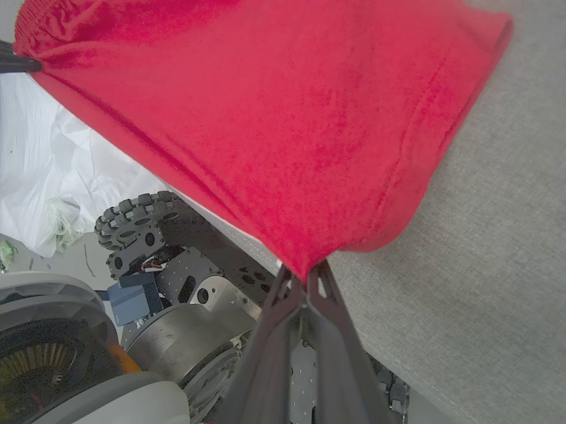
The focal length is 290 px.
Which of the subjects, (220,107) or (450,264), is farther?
(220,107)

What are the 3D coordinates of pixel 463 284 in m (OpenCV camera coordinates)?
(0.089, 0.036, 0.136)

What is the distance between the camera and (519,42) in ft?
0.421

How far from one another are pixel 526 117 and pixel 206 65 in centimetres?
17.3

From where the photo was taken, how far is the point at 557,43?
121 millimetres

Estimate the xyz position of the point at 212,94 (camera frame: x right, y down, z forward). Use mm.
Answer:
(-41, -69, 181)

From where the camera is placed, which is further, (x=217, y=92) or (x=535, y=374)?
(x=217, y=92)

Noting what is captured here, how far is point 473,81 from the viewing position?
132 millimetres

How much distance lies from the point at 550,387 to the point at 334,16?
208 millimetres

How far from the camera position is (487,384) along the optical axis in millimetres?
128

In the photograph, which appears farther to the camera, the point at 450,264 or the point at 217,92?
the point at 217,92

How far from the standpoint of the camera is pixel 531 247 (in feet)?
0.401

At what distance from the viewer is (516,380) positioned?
0.122 metres

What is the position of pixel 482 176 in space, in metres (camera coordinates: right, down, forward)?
(0.095, -0.017, 0.133)

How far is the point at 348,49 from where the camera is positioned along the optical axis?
151mm

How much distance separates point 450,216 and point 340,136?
2.68 inches

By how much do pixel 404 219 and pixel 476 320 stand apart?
0.061m

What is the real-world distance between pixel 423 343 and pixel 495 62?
0.141 meters

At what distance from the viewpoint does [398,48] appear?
14.4cm

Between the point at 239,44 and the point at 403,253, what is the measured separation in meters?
0.152

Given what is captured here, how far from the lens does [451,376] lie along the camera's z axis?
13.6cm
